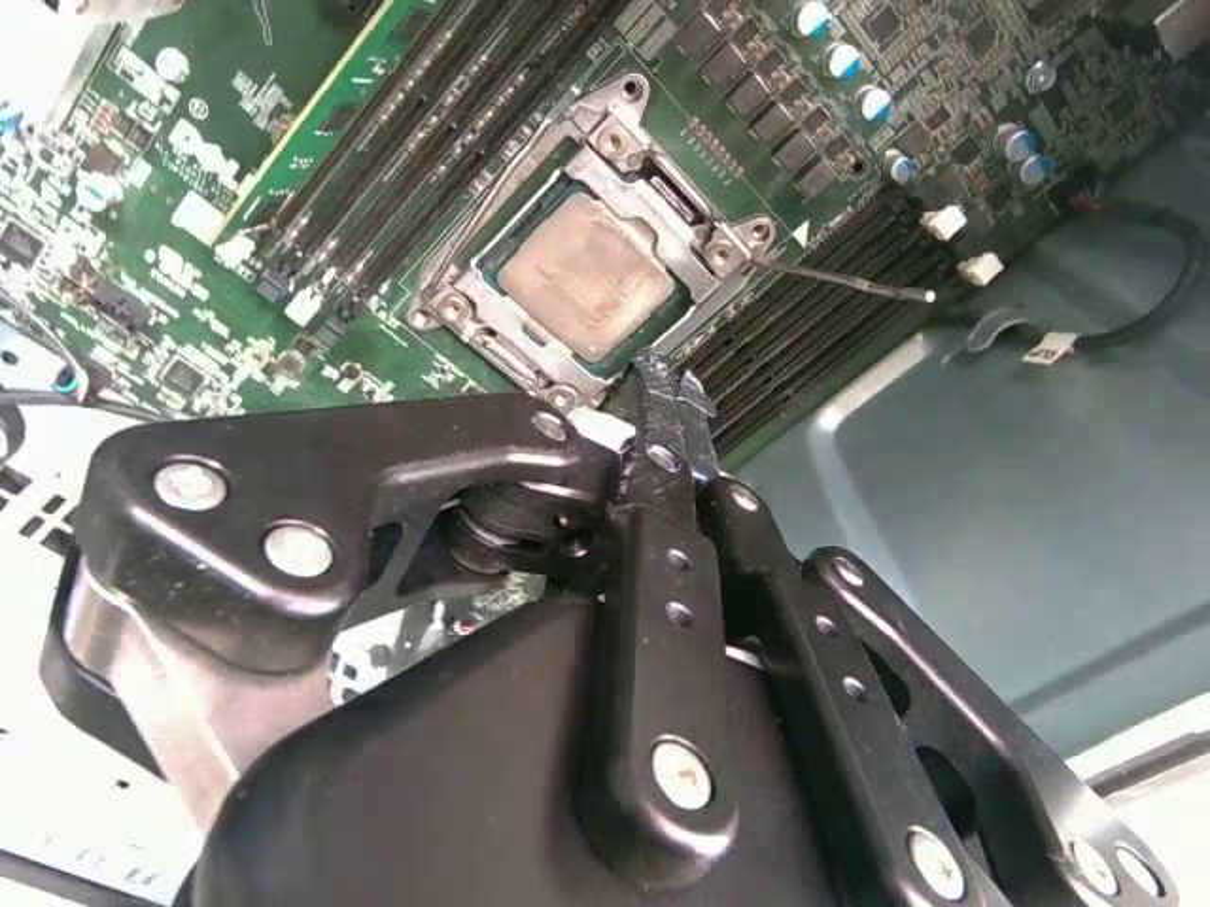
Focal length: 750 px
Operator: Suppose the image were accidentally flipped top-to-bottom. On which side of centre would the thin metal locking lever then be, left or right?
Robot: Right
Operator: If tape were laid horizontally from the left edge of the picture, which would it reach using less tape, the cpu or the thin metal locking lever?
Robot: The cpu
